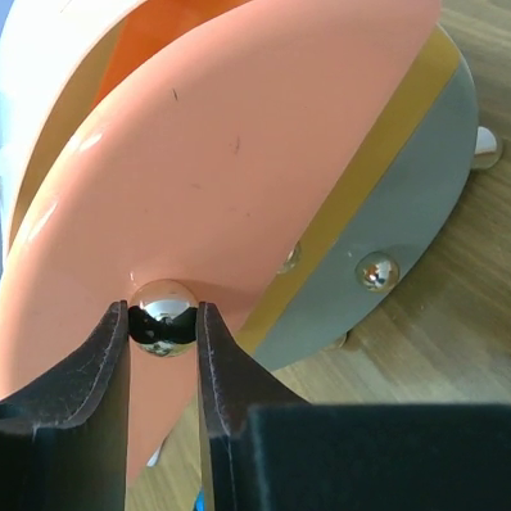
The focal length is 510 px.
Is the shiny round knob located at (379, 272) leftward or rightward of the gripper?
right
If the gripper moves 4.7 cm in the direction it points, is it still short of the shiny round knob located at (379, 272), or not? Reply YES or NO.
YES
